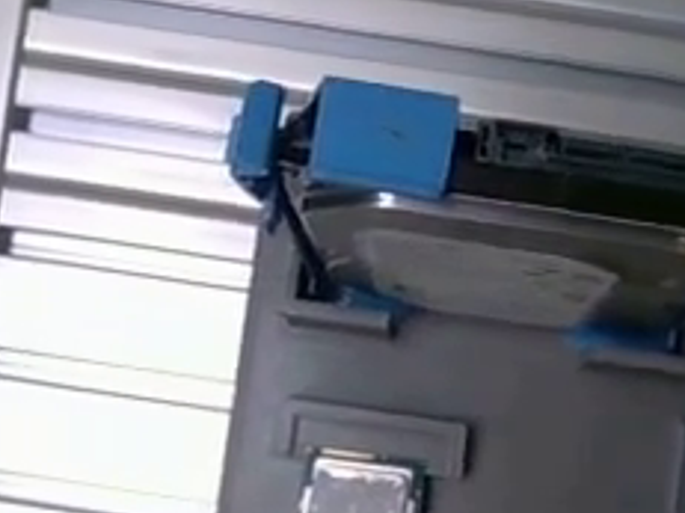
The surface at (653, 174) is 154 millimeters above the table.
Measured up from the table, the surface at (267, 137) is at 164 millimeters.
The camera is 378 millimeters above the table.
